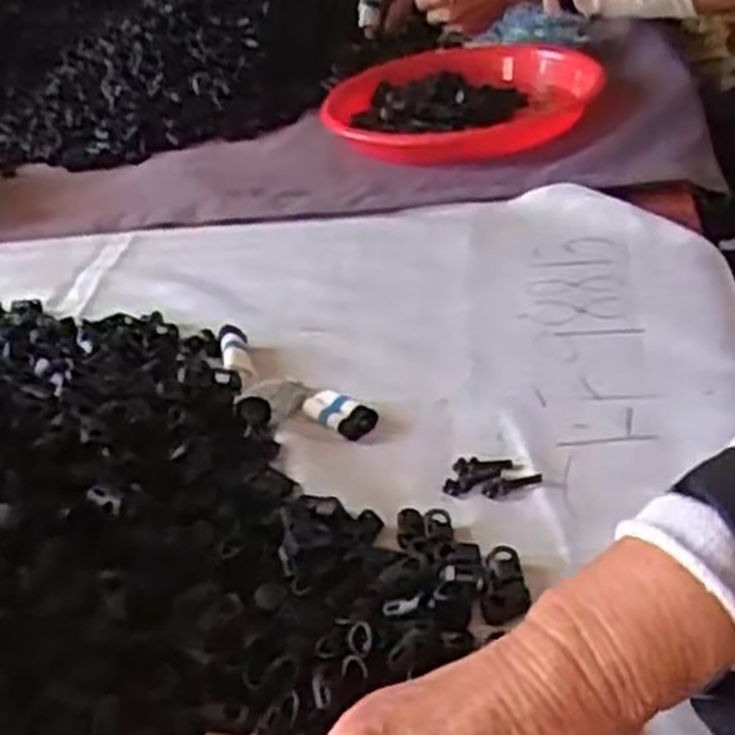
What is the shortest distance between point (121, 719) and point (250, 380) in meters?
0.23

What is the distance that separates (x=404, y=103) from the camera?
2.672ft

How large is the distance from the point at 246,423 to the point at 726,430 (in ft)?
0.80

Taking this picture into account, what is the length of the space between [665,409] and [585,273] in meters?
0.14

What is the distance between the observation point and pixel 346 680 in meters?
0.37

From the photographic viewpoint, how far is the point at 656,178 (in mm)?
676

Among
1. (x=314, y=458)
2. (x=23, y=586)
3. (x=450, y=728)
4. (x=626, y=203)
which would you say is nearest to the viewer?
(x=450, y=728)

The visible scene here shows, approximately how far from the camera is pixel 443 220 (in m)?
0.69

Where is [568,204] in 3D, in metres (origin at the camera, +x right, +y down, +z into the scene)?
(0.137, -0.111, 0.661)

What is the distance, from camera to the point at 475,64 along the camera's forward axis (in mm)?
852

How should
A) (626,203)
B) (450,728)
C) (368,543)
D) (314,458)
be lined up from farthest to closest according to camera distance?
1. (626,203)
2. (314,458)
3. (368,543)
4. (450,728)

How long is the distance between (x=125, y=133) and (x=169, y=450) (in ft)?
1.68

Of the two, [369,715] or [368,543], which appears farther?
[368,543]

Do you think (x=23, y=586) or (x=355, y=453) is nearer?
(x=23, y=586)

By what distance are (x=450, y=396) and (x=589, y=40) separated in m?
0.50

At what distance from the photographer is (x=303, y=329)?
2.033ft

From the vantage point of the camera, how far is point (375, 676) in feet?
1.21

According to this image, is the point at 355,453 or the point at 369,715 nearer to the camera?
the point at 369,715

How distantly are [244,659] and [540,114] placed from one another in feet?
1.72

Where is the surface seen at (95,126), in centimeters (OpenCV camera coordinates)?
(-24.9, -22.1, 92.9)

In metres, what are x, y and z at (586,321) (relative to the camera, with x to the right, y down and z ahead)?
(0.127, -0.026, 0.557)

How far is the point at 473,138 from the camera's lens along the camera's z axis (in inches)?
29.28

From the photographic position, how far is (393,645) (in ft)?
1.22
